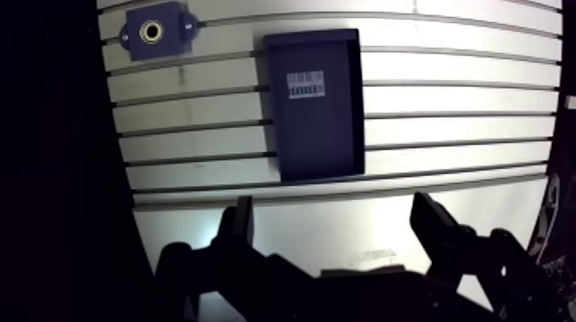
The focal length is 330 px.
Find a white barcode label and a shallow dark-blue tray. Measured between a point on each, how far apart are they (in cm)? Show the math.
White barcode label: pixel (305, 84), depth ≈ 44.7 cm
Shallow dark-blue tray: pixel (317, 128), depth ≈ 47.1 cm
Difference across the image ≈ 6.3 cm
Depth difference = 47.1 − 44.7 = 2.4 cm
Total distance = √(difference across the image² + depth difference²) = √(6.3² + 2.4²) = 6.7 cm
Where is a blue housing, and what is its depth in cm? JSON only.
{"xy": [154, 32], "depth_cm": 40.3}
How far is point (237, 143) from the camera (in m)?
0.488
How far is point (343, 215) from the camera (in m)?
0.524
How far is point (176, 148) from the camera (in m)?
0.491
